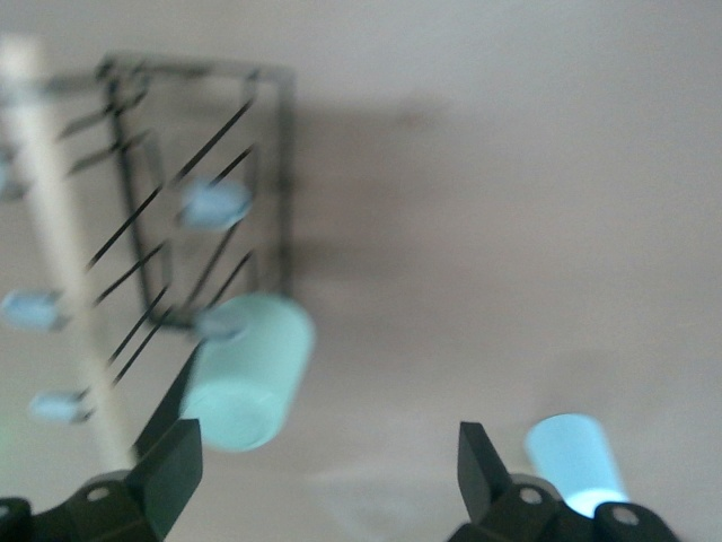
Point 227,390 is 15.6 centimetres above the table.
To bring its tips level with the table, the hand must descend 21.9 centimetres.
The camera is 33.5 centimetres above the table.
